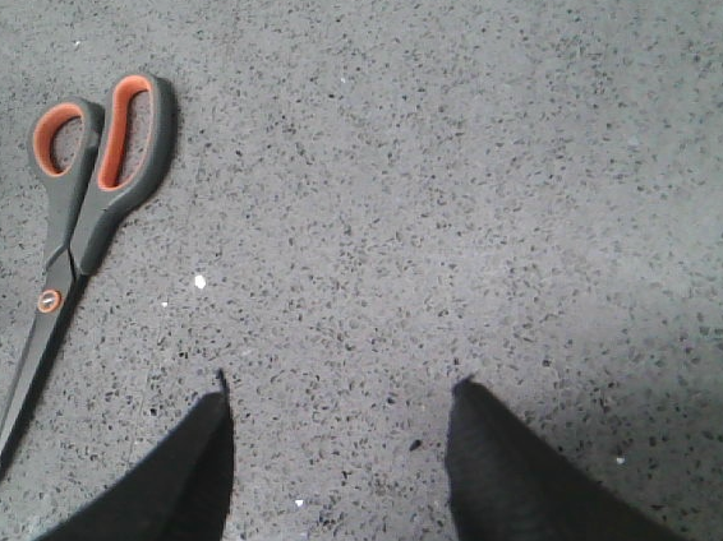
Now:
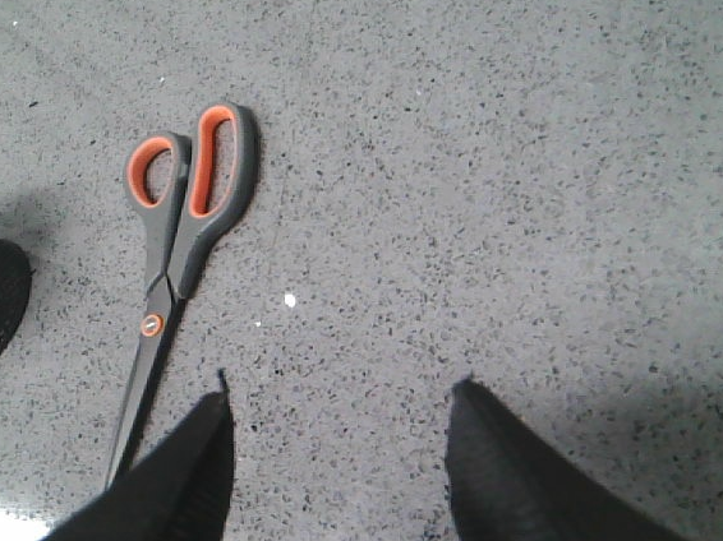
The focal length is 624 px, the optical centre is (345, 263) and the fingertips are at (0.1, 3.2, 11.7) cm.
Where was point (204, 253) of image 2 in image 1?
[111, 228]
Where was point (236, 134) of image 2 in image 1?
[153, 107]
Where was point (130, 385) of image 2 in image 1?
[22, 363]
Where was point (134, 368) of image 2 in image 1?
[28, 345]
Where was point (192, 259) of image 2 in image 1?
[97, 234]
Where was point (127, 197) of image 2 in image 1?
[30, 164]
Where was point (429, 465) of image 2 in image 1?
[329, 451]
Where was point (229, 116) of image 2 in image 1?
[146, 87]
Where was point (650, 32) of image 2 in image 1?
[566, 40]
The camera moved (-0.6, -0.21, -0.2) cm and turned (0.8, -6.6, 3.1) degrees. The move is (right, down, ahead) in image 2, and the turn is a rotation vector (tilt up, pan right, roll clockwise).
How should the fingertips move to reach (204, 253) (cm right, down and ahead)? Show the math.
In image 1: (111, 228)
Lens distortion: small, but the parallax is too slight for a reliable depth
Depth ~ 30.2 cm
Right of the camera = (x - centre x) * depth / focal length = (204 - 345) * 30.2 / 624 = -6.8 cm
Down from the camera = (y - centre y) * depth / focal length = (253 - 263) * 30.2 / 624 = -0.5 cm
Offset = (right, down, depth) - fingertips = (-6.8, -0.5, 30.2) - (0.1, 3.2, 11.7) = (-6.9, -3.7, 18.5) cm
Between the fingers? no
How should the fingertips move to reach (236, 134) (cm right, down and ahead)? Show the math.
In image 1: (153, 107)
Lens distortion: small, but the parallax is too slight for a reliable depth
Depth ~ 31.4 cm
Right of the camera = (x - centre x) * depth / focal length = (236 - 345) * 31.4 / 624 = -5.5 cm
Down from the camera = (y - centre y) * depth / focal length = (134 - 263) * 31.4 / 624 = -6.5 cm
Offset = (right, down, depth) - fingertips = (-5.5, -6.5, 31.4) - (0.1, 3.2, 11.7) = (-5.6, -9.7, 19.7) cm
Between the fingers? no
